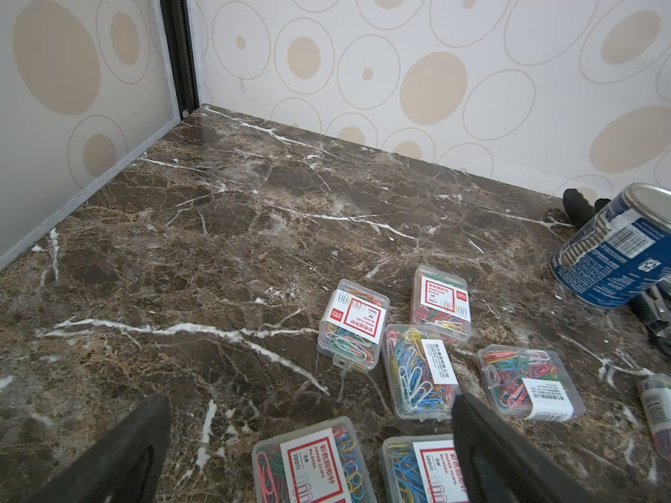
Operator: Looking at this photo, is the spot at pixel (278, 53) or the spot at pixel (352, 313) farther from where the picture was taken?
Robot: spot at pixel (278, 53)
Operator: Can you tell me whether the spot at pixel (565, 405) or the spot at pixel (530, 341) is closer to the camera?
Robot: spot at pixel (565, 405)
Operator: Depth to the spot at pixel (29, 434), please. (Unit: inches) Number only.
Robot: 6.5
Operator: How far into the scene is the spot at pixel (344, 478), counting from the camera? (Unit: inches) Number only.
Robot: 6.9
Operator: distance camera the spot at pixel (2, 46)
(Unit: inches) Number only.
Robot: 9.4
